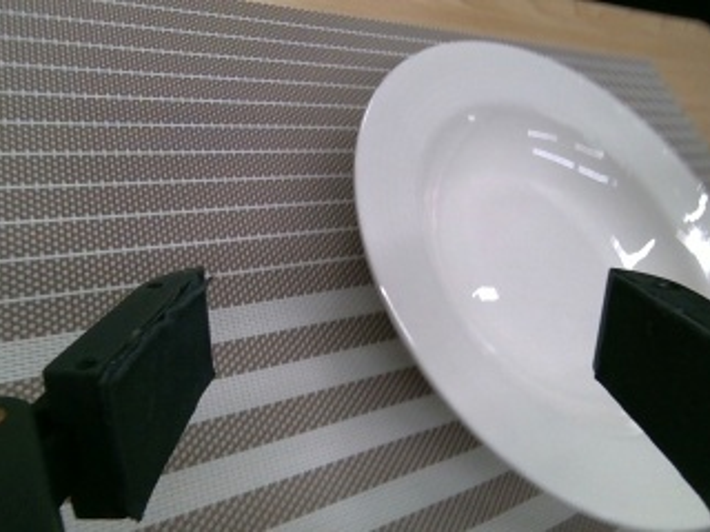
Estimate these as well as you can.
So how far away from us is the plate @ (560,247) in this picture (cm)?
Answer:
I'd say 23.4 centimetres.
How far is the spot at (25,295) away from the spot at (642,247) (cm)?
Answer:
~26.1 centimetres
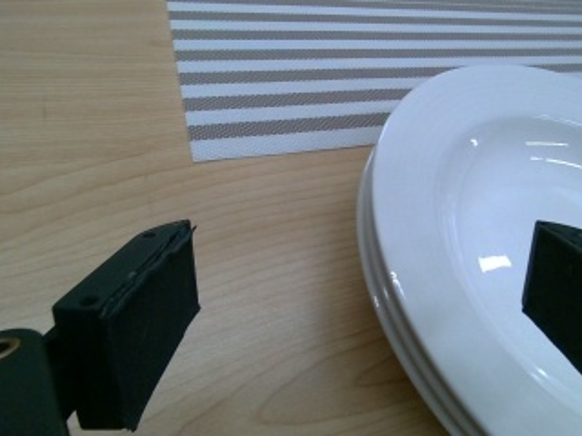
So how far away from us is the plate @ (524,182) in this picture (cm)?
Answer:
I'd say 18.9 centimetres.
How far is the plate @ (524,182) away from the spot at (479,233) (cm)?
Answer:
~4.5 centimetres
